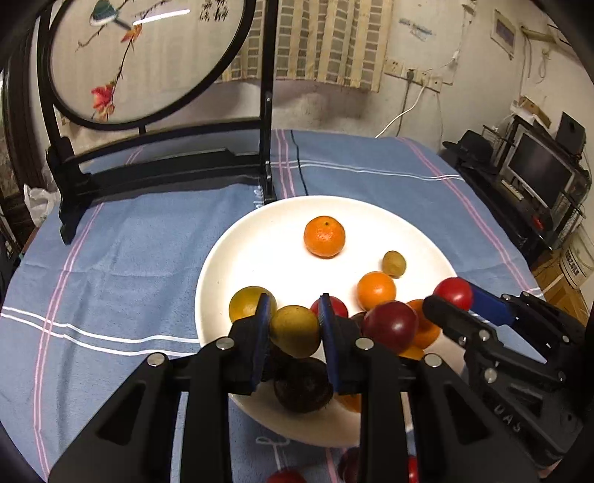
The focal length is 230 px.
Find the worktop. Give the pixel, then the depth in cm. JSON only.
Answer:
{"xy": [149, 242], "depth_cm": 24.0}

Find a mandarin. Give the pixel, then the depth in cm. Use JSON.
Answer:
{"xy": [324, 238], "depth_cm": 22.5}

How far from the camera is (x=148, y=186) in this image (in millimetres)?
283

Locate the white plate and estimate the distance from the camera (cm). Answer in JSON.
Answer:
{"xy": [260, 230], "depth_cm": 23.7}

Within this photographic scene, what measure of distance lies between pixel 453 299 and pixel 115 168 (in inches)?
16.57

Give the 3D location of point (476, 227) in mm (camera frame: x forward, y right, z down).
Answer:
(306, 321, -30)

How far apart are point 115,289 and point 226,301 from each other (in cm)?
13.7

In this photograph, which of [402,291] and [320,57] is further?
[320,57]

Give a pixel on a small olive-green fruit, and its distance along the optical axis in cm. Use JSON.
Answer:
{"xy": [394, 264], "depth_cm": 21.7}

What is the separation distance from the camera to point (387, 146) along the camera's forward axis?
0.490 m

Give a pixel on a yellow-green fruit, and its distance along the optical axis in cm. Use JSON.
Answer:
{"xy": [295, 331], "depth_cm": 10.6}

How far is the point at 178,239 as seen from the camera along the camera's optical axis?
0.251 m

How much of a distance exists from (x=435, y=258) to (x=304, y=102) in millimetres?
880

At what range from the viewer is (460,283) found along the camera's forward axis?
0.119 metres

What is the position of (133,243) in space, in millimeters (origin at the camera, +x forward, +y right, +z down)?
(236, -201, -2)

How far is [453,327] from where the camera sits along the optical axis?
97 mm

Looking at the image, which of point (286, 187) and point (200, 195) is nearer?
point (200, 195)

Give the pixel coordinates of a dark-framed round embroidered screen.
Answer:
(141, 56)

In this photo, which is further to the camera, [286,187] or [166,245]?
[286,187]

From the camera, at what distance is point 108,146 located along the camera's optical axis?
22.0cm

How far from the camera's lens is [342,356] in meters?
0.075

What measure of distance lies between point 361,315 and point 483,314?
0.321 ft

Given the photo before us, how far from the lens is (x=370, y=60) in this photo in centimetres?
60.2
